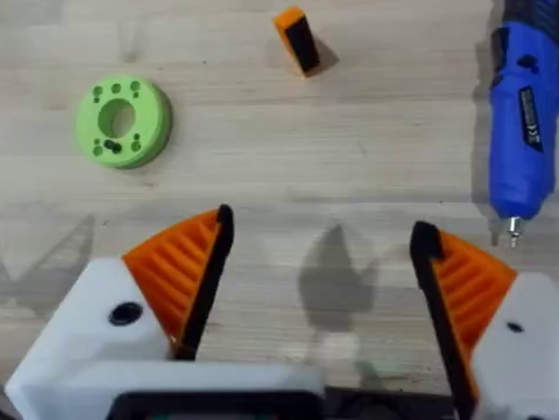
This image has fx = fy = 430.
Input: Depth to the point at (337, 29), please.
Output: Depth: 15.0 in.
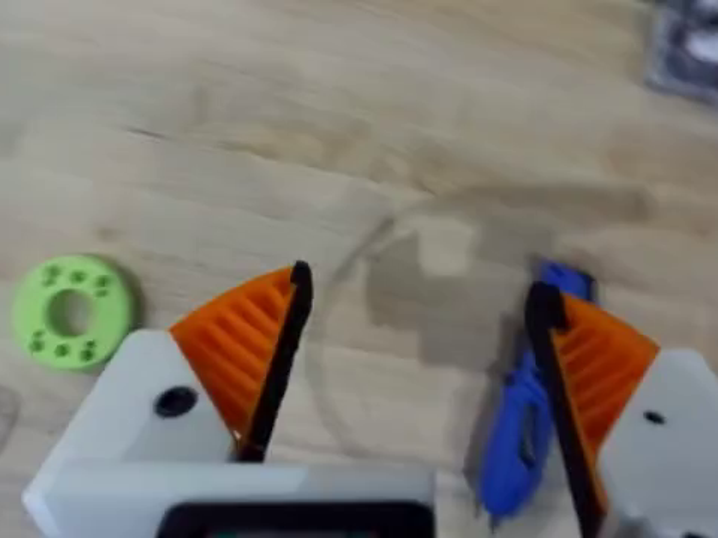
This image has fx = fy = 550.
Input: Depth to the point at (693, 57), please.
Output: Depth: 15.0 in.
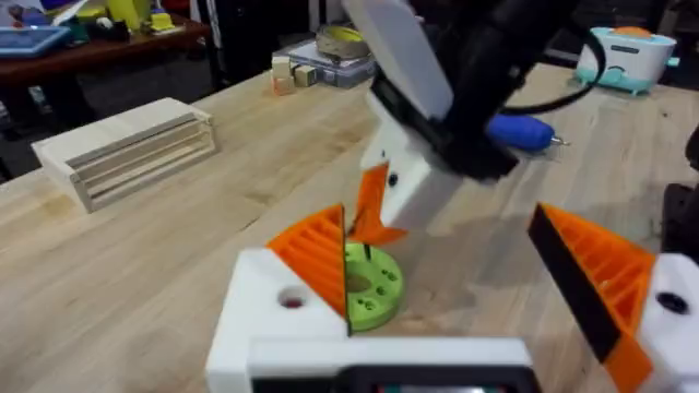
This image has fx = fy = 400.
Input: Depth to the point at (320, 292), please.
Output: Depth: 5.4 in.
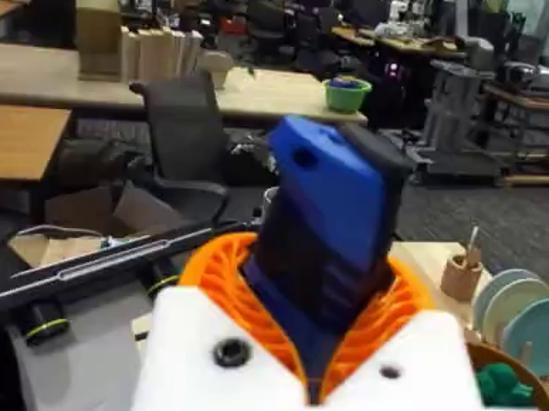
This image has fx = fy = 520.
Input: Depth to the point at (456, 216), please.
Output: Depth: 139.1 in.
